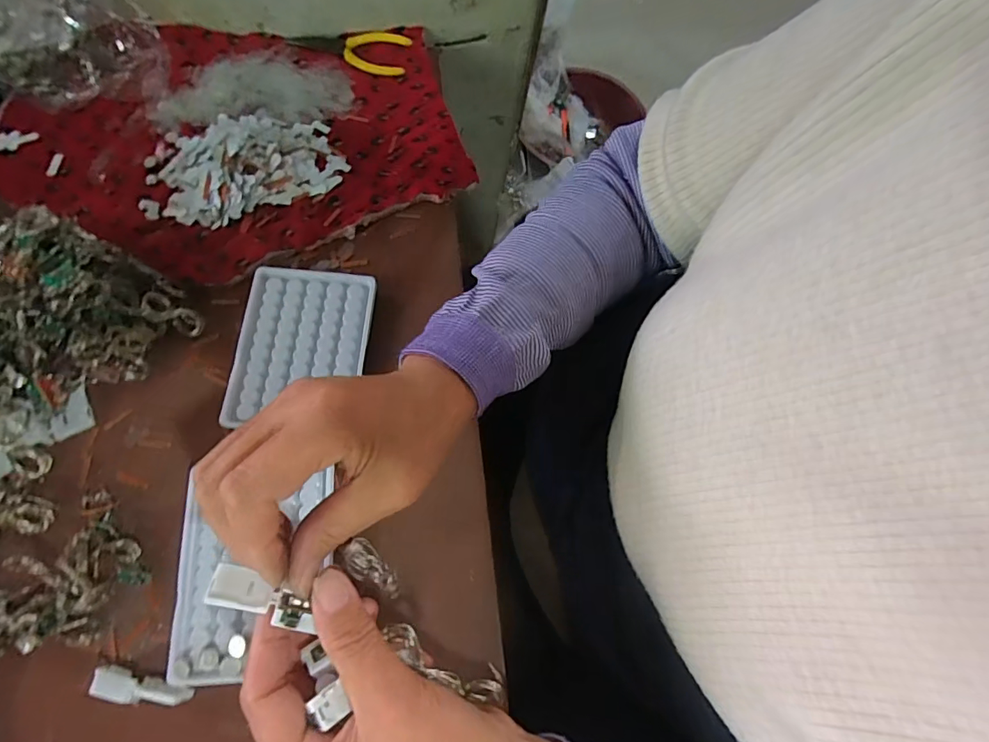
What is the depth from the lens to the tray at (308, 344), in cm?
36.9
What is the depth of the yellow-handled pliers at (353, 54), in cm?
48.1
